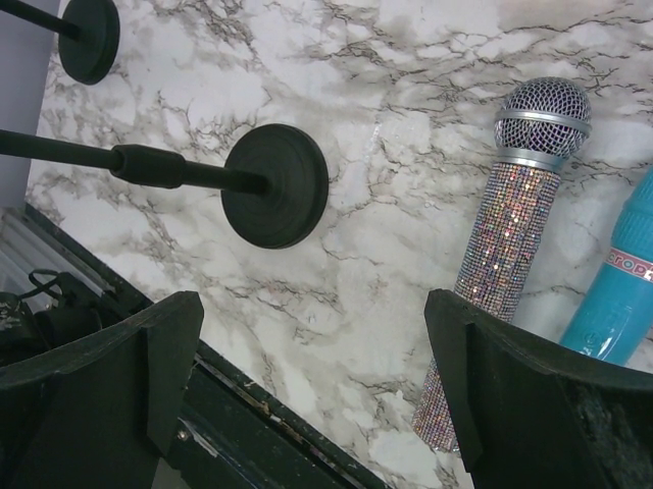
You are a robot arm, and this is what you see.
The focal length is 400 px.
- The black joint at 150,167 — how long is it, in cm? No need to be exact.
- 4 cm.
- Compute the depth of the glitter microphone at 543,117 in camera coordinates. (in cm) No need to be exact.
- 21 cm.
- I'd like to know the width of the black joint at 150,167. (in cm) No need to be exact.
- 2 cm.
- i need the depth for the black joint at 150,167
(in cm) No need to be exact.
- 24 cm.
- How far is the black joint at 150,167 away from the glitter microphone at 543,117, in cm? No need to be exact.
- 22 cm.
